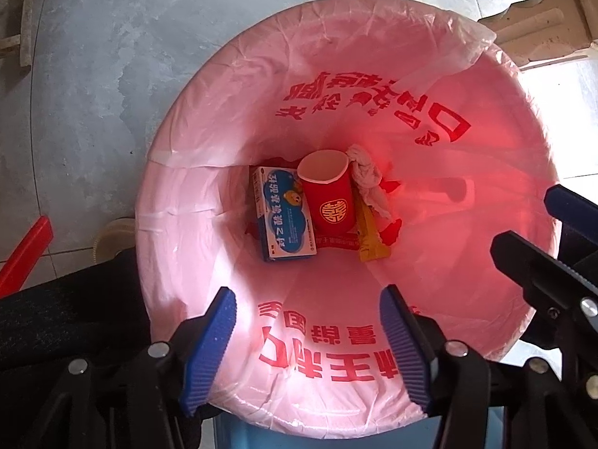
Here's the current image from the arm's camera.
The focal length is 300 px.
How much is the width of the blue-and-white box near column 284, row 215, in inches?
roughly 2.4 in
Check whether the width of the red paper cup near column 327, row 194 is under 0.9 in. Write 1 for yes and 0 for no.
0
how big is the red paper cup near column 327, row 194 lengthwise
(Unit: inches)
4.0 in end to end.
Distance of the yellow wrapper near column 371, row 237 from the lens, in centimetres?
34.3 cm from the camera.
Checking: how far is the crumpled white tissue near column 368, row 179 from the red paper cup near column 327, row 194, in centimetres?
Somewhere around 6.1 cm.
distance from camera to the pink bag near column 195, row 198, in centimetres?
The camera is 15.5 cm from the pink bag near column 195, row 198.
